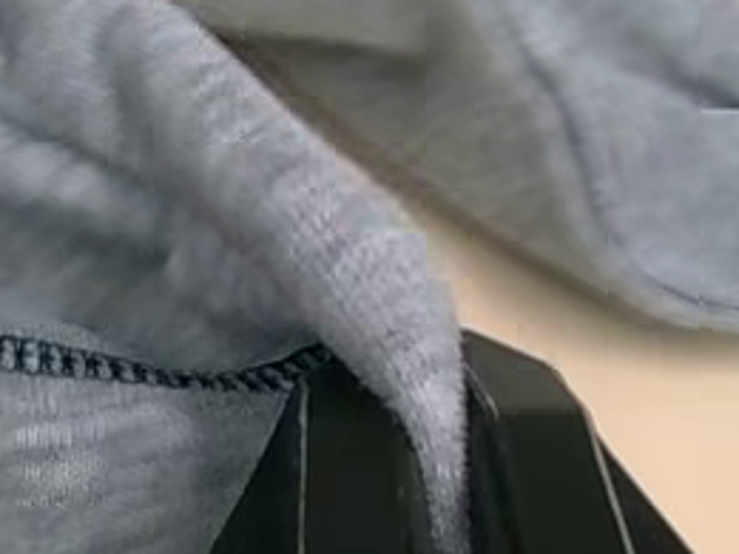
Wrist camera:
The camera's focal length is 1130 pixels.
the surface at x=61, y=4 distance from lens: 9.6 cm
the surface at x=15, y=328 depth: 9.3 cm
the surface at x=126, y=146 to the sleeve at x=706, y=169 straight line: 8.8 cm
